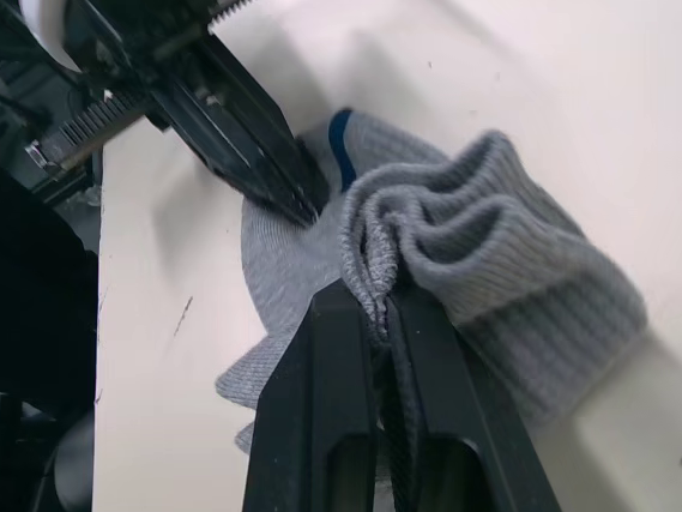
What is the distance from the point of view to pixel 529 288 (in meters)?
0.08

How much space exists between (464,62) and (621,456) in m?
0.14

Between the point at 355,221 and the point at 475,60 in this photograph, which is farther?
the point at 475,60

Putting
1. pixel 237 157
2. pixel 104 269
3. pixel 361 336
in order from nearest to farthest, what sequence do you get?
pixel 361 336, pixel 237 157, pixel 104 269

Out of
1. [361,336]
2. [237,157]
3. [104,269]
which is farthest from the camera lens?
[104,269]

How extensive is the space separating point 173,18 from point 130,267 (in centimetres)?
11.1

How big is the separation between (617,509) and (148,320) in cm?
16.5

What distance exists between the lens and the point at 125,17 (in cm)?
13.9

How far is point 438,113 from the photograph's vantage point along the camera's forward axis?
0.566 feet

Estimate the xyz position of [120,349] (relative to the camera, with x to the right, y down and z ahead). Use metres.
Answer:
(-0.089, 0.038, 0.187)

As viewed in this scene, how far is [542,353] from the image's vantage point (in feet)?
0.28

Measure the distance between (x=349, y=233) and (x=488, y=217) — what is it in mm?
25

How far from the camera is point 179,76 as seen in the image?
5.96 inches

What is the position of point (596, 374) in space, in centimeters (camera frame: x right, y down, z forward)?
(4.8, 2.2, 9.0)

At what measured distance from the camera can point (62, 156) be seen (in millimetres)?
160

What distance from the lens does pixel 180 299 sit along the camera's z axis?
7.39 inches

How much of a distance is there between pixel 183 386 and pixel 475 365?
128 mm

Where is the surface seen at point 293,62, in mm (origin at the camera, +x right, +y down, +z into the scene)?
(-23, -94, 224)

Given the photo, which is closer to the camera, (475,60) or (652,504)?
(652,504)

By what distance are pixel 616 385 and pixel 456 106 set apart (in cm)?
10.9

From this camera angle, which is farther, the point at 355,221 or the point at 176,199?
the point at 176,199

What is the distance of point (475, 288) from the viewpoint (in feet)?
0.26

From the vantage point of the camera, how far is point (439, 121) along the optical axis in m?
0.17
